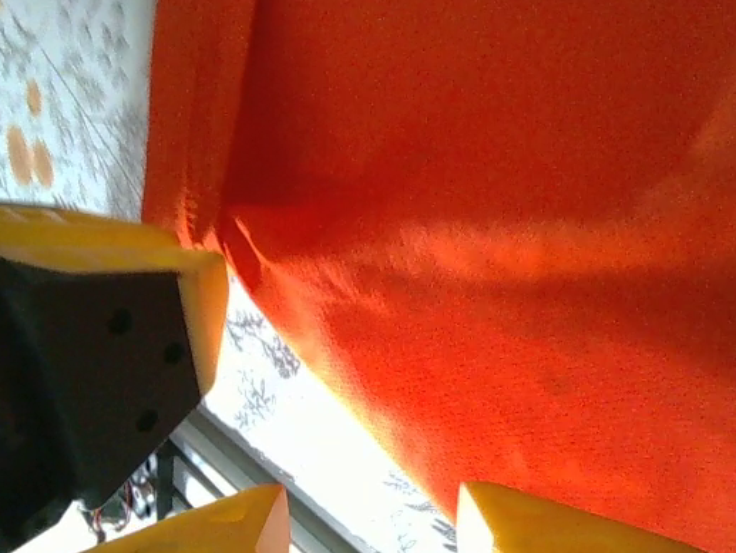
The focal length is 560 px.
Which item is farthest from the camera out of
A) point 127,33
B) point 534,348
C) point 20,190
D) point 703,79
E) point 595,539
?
point 20,190

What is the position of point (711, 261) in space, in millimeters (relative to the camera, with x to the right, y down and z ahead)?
(69, -3, 111)

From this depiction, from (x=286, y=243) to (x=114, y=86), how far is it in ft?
0.530

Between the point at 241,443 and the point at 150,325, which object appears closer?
the point at 150,325

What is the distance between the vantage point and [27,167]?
1.196 feet

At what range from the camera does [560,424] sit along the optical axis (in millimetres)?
139

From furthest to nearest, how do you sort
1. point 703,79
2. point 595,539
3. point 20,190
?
1. point 20,190
2. point 703,79
3. point 595,539

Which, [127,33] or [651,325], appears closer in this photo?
[651,325]

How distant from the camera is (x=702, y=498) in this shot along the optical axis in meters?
0.122

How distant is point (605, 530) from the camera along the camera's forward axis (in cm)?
7.1

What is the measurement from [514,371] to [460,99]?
7.1 centimetres

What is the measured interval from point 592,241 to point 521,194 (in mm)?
20

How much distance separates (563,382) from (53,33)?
0.314m

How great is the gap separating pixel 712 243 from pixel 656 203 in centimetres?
1.3

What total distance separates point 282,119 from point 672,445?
0.465 ft

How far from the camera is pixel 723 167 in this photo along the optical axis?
0.352 ft

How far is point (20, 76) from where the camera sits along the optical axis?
34.2cm

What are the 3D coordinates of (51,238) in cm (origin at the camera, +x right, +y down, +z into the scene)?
(-8.2, -1.0, 14.4)

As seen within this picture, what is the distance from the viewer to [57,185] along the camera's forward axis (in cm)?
33.8

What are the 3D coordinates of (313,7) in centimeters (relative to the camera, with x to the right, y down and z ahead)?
(-1.6, -8.1, 17.0)

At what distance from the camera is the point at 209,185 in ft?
0.585

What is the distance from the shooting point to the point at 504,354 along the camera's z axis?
14.5cm
